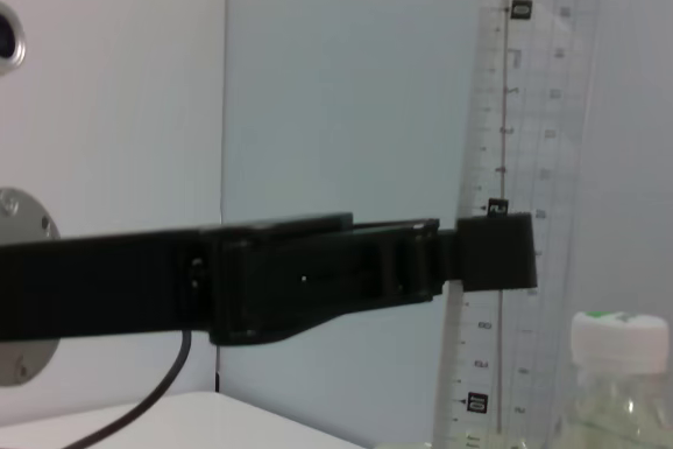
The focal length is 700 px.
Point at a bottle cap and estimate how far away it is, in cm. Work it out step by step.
Position in the image: (613, 342)
Edges: (620, 311), (620, 372)
Size in pixels = 372 - 311 = 61 px
Actual size ≈ 2.0 cm
Depth = focal length * actual size / size in pixels = 700 * 2.0 / 61 = 23.0 cm
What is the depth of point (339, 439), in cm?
64.6
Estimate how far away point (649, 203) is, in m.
0.449
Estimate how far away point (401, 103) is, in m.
0.607
